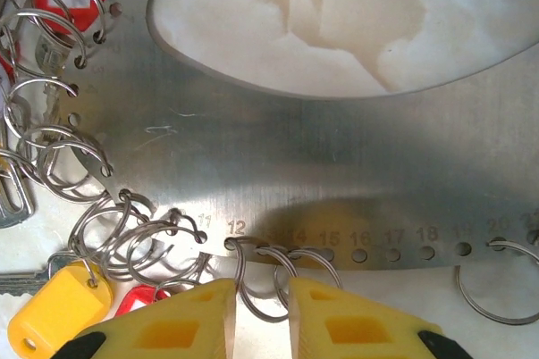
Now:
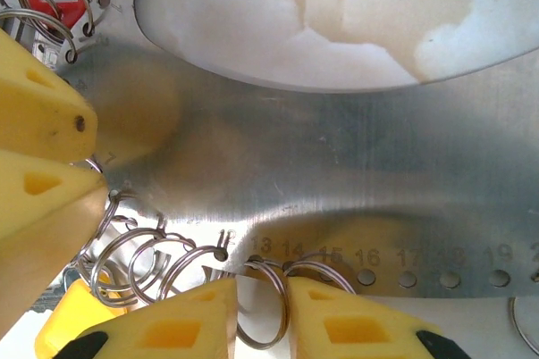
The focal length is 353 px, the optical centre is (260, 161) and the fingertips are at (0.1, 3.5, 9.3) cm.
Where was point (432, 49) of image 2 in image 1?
[390, 58]
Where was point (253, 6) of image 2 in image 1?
[243, 9]
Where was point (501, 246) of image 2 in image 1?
[464, 223]
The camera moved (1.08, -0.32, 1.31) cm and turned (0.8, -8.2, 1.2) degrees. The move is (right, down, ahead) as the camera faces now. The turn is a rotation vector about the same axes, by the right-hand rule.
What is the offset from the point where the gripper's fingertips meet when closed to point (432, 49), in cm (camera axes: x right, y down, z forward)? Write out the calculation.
Match in image 1: (390, 58)
Lens distortion: small
Corrected for the turn = (390, 58) rotated by (-0.8, 8.2, -1.2) degrees = (448, 53)
Shift in x = 448 - 432 = 16 px
Pixels from centre = 448 - 260 = 188 px
Depth = (focal length * move right - pixels from centre * move ahead) / shift = (353 * 1.08 - 188 * 1.31) / 16 = (381.24 - 246.28) / 16 = 134.96 / 16 = 8.4 cm
Right of the camera = (x - centre x) * depth / focal length = (432 - 260) * 8.4 / 353 = 4.1 cm
Down from the camera = (y - centre y) * depth / focal length = (49 - 161) * 8.4 / 353 = -2.7 cm
From the fingertips = (right, down, depth) - fingertips = (4.1, -2.7, 8.4) - (0.1, 3.5, 9.3) = (4.0, -6.2, -0.9) cm
If I closed now, would that point be between the fingertips? no
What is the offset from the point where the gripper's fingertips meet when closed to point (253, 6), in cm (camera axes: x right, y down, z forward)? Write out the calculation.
Match in image 1: (243, 9)
Lens distortion: small
Corrected for the turn = (243, 9) rotated by (-0.8, 8.2, -1.2) degrees = (290, 14)
Shift in x = 290 - 253 = 37 px
Pixels from centre = 290 - 260 = 30 px
Depth = (focal length * move right - pixels from centre * move ahead) / shift = (353 * 1.08 - 30 * 1.31) / 37 = (381.24 - 39.3) / 37 = 341.94 / 37 = 9.2 cm
Right of the camera = (x - centre x) * depth / focal length = (253 - 260) * 9.2 / 353 = -0.2 cm
Down from the camera = (y - centre y) * depth / focal length = (6 - 161) * 9.2 / 353 = -4.0 cm
From the fingertips = (right, down, depth) - fingertips = (-0.2, -4.0, 9.2) - (0.1, 3.5, 9.3) = (-0.3, -7.5, -0.1) cm
If I closed now, would that point be between the fingertips? no
